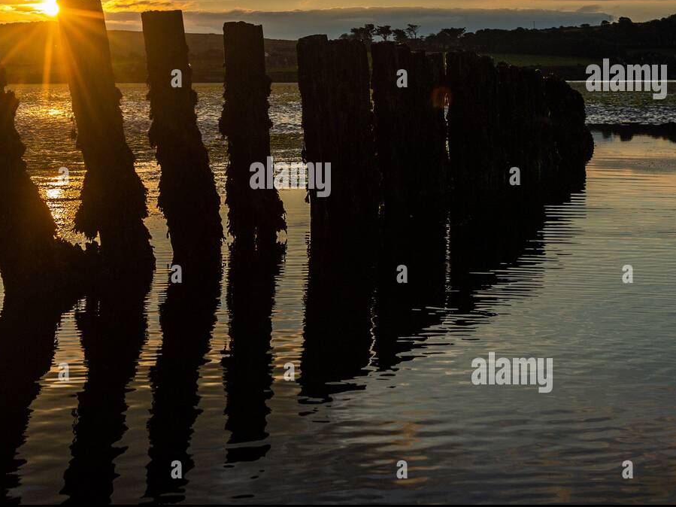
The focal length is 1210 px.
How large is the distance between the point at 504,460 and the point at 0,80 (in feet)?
29.8

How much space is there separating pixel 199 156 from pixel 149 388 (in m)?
7.30

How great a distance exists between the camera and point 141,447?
9.57 metres

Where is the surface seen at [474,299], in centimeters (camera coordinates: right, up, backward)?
(175, -58, -1566)

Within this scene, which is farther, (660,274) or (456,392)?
(660,274)

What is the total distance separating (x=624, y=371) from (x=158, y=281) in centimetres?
726

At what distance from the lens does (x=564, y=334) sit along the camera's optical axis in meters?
13.3

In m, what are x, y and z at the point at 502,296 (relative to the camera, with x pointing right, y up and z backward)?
(2.12, -0.56, -15.70)

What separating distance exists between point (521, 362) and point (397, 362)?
1230 millimetres

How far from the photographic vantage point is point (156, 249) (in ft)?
62.8

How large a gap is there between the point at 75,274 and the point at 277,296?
278cm

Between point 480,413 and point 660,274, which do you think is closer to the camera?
point 480,413

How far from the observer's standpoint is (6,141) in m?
15.4

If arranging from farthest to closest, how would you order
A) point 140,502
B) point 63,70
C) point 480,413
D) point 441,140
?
point 441,140, point 63,70, point 480,413, point 140,502

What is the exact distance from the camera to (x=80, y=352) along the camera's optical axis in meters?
12.6

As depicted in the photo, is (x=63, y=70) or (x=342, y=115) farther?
(x=342, y=115)

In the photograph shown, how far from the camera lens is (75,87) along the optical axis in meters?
16.8

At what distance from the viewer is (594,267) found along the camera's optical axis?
57.3 feet

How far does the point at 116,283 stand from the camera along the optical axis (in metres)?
16.4

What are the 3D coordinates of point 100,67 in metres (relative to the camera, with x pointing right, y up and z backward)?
(-3.37, 2.64, -16.92)

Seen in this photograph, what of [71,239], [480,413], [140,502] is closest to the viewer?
[140,502]

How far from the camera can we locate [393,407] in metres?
10.6

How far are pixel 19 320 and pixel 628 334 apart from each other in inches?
273
